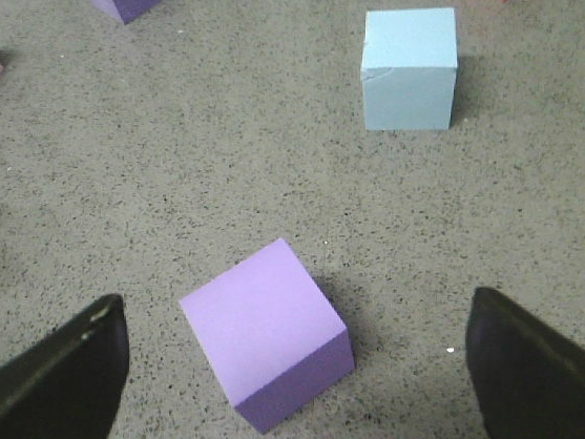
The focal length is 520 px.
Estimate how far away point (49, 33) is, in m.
0.51
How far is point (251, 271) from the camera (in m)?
0.26
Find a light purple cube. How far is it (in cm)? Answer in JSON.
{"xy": [267, 332], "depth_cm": 24.2}
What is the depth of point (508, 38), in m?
0.42
